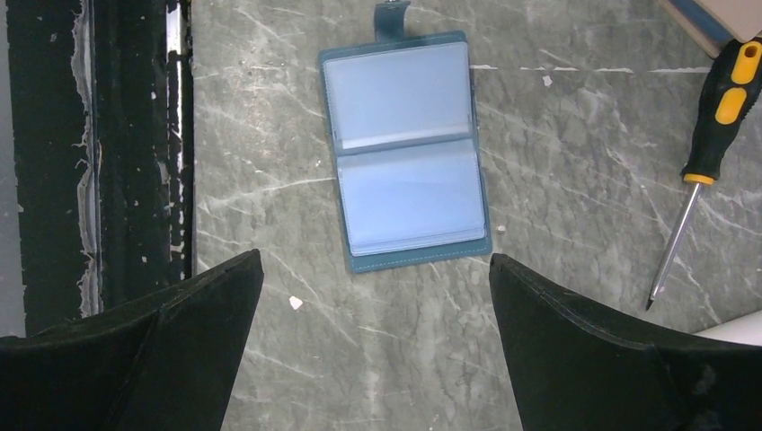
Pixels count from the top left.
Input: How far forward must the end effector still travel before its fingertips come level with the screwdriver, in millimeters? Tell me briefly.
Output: Close to 152 mm.
